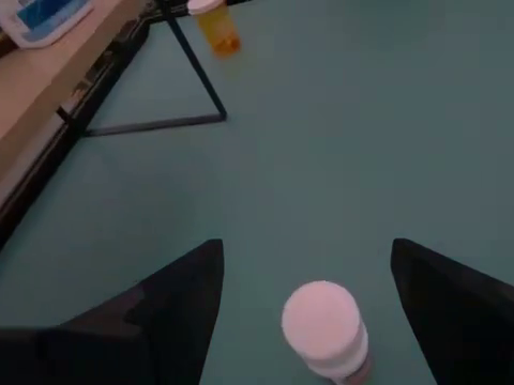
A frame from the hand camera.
Would a coin placed midway between the small bottle at 322,325 and the white headache bottle at 34,20 be on the left of the white headache bottle at 34,20 in the photo? -> No.
Starting your eye at the white headache bottle at 34,20 in the image and moving it to the small bottle at 322,325, does your gaze move right or left? -> Right.
